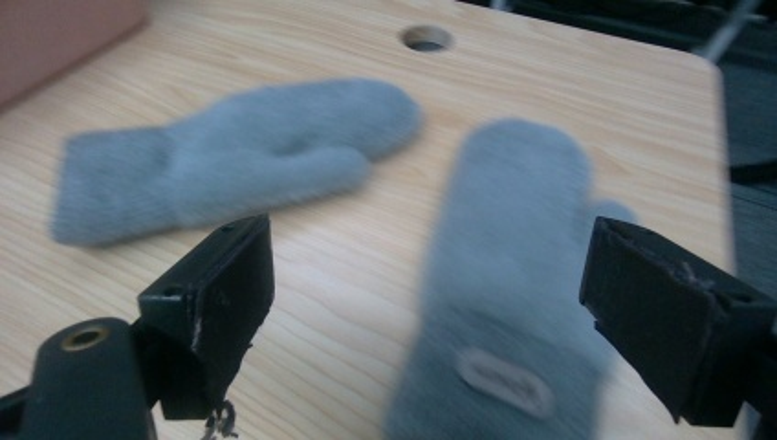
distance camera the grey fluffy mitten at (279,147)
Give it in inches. 9.5in
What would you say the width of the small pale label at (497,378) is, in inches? 0.6in
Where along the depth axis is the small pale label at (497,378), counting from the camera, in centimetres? 15.9cm
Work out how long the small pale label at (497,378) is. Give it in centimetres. 4.1cm
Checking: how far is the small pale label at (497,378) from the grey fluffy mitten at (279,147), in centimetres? 17.5cm
